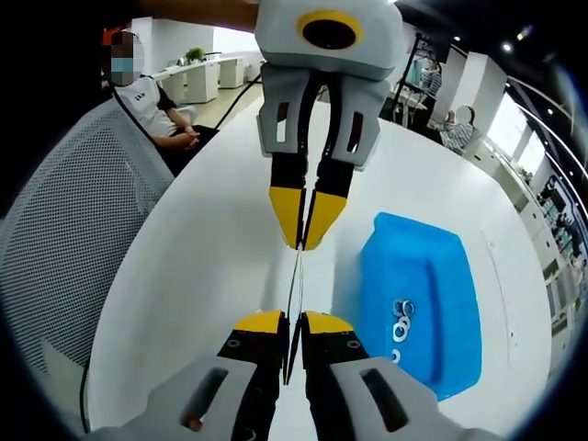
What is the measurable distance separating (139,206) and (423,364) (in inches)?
14.95

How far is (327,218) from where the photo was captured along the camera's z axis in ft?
0.415

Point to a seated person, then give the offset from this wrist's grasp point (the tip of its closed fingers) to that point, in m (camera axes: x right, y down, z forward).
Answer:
(151, 101), offset (-0.642, -0.606, 0.422)

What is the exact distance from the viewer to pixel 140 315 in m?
0.121

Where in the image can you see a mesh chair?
(54,220)

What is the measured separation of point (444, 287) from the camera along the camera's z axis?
16.6cm

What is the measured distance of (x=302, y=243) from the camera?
0.141 m

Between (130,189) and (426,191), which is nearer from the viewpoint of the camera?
(130,189)

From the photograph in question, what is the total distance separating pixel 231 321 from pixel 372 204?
0.735 feet

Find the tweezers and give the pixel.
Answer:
(298, 276)

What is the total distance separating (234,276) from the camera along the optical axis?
0.167m

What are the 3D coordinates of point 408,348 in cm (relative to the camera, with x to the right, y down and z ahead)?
(10.8, 11.8, 13.3)

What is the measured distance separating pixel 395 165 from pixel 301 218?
0.309 m

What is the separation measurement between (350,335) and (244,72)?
15.099 feet

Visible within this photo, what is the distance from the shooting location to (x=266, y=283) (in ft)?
0.548

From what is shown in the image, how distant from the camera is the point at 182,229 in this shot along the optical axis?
0.188 m

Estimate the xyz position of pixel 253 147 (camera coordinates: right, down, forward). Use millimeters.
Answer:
(-72, -131, 307)

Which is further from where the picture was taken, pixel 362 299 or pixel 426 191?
pixel 426 191

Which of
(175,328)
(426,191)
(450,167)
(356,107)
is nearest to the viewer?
(356,107)

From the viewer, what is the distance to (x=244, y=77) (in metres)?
3.252
